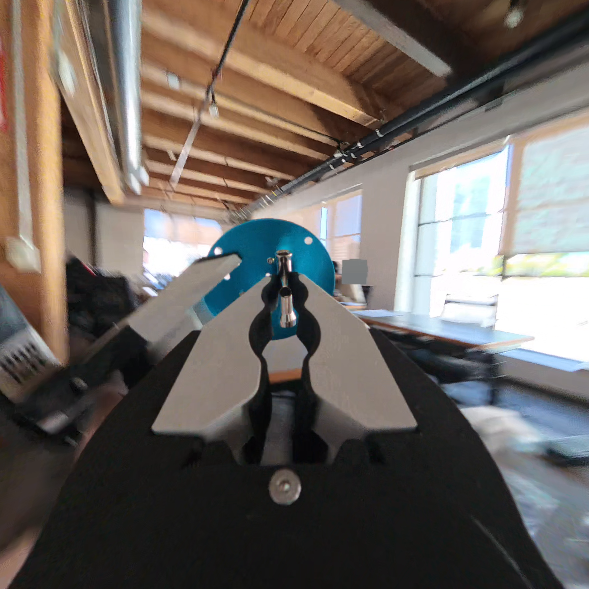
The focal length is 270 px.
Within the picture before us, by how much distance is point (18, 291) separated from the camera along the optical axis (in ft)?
4.504

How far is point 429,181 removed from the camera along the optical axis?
13.528 ft

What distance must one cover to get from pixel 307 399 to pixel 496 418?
28.53 inches

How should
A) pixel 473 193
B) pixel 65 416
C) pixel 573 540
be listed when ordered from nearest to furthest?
1. pixel 65 416
2. pixel 573 540
3. pixel 473 193

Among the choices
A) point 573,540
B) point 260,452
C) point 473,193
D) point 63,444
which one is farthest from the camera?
point 473,193

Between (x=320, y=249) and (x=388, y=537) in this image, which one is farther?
(x=320, y=249)

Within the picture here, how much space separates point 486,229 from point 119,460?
4.326m

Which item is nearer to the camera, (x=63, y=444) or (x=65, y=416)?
(x=65, y=416)

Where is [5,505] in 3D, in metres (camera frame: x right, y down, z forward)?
(-0.477, 0.349, 0.423)

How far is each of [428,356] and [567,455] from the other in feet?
5.505

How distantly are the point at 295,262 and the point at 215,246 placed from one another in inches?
1.79

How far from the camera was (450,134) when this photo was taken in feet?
11.734

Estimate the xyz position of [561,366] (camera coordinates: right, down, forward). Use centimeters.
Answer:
(264.0, 71.3, 268.5)

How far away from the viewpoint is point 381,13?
83.41 inches

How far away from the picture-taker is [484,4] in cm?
239.1

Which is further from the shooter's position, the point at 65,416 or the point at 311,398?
the point at 65,416

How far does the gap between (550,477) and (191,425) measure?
28.71 inches

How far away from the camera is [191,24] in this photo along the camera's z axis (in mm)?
2388

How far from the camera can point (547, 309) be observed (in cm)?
297.0

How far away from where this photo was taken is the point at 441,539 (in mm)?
43

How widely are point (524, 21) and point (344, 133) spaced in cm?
212.9

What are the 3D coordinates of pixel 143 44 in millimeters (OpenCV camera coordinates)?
(-1553, -2564, 2779)

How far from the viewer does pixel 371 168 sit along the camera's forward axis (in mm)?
4707
